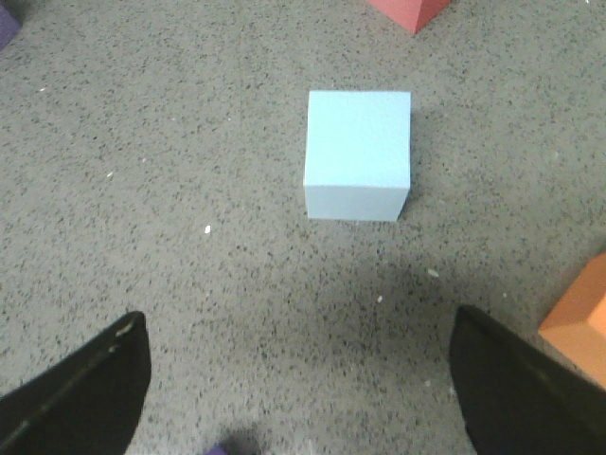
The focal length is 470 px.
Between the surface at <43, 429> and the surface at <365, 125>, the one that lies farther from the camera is the surface at <365, 125>.
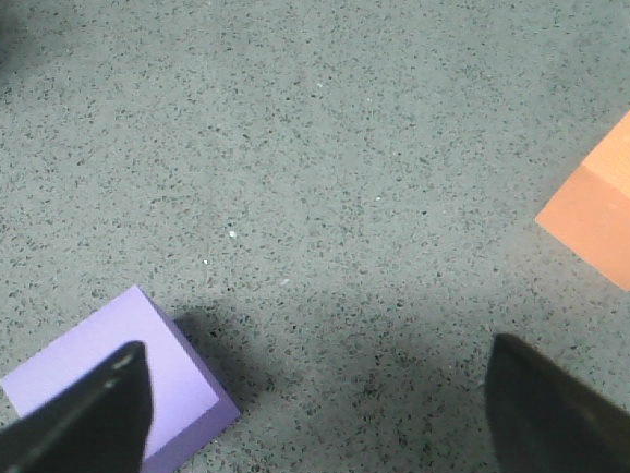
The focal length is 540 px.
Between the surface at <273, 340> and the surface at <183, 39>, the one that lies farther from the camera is the surface at <183, 39>.
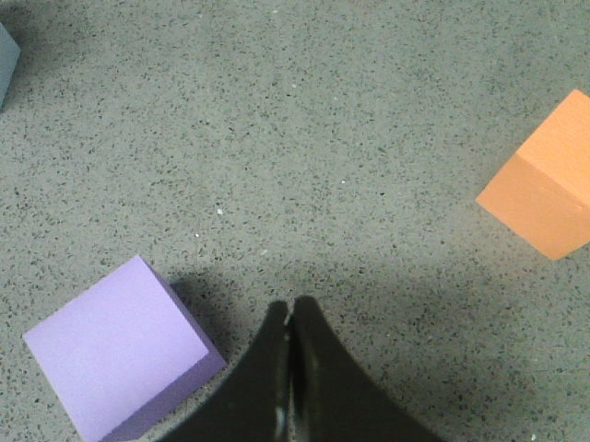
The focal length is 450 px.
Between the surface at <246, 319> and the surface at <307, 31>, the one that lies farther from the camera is the surface at <307, 31>.
